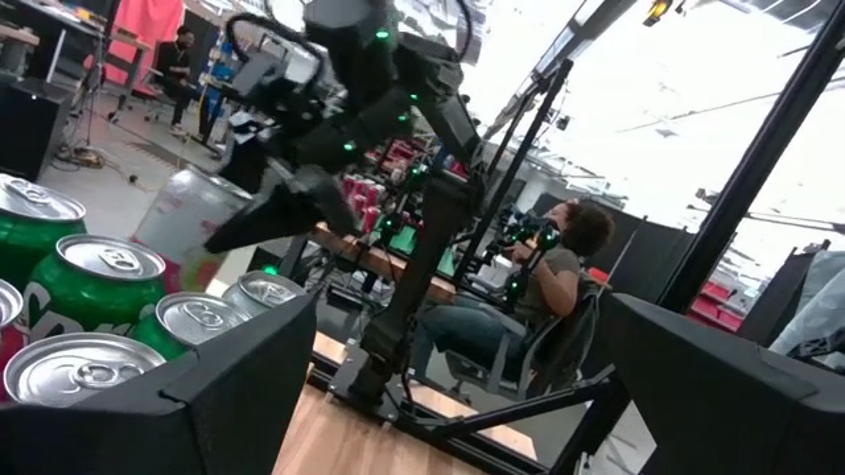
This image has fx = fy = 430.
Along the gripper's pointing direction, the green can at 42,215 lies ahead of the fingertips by 15 cm.
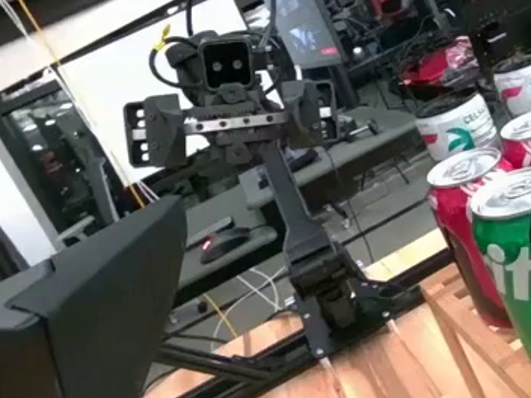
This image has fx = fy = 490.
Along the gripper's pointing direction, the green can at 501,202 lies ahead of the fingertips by 15 cm.
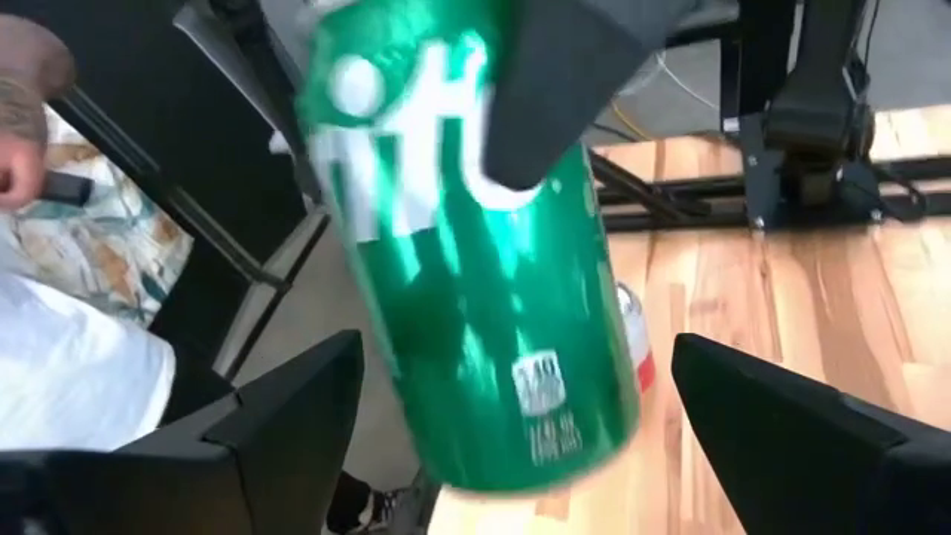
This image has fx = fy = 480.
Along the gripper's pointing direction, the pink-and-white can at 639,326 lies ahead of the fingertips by 29 cm.
